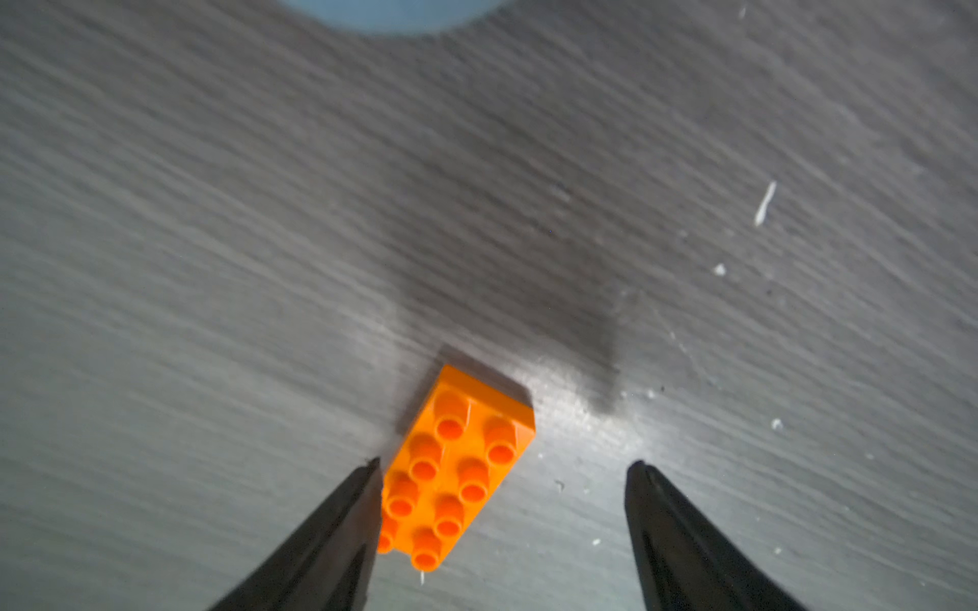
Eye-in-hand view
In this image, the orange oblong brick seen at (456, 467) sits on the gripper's left.
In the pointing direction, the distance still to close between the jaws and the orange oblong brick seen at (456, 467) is 0.6 cm.
